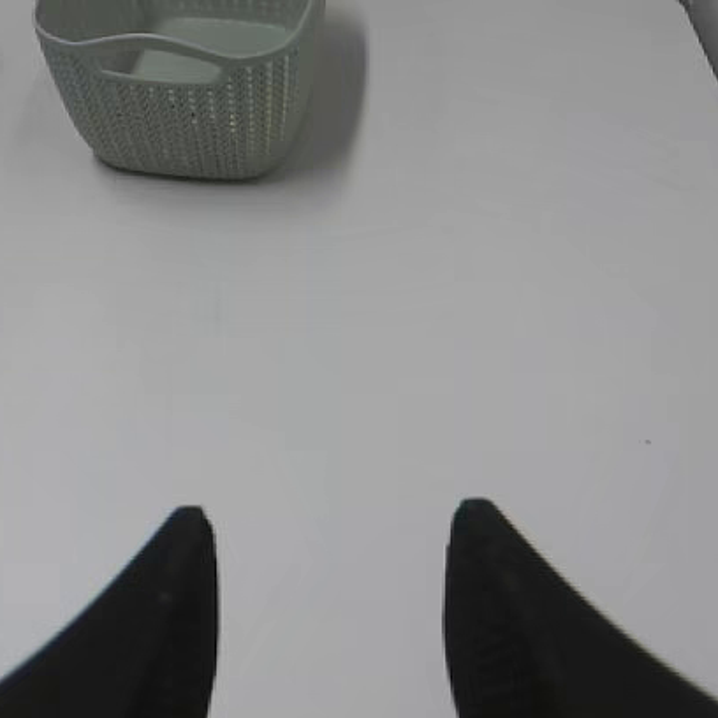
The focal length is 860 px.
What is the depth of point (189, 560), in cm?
9.9
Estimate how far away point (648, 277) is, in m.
0.474
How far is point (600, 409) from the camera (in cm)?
41.9
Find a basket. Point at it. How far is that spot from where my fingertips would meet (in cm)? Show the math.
Where the fingertips would meet: pixel (336, 571), depth: about 12.1 cm
Basket: pixel (175, 87), depth: about 45.0 cm
Forward = object depth - fingertip depth = 45.0 - 12.1 = 32.9 cm
Right of the fingertips: about -8.7 cm
Down from the fingertips: about -18.3 cm
Distance = sqrt(forward^2 + right^2 + down^2) = sqrt(32.9^2 + (-8.7)^2 + (-18.3)^2) = 38.6 cm
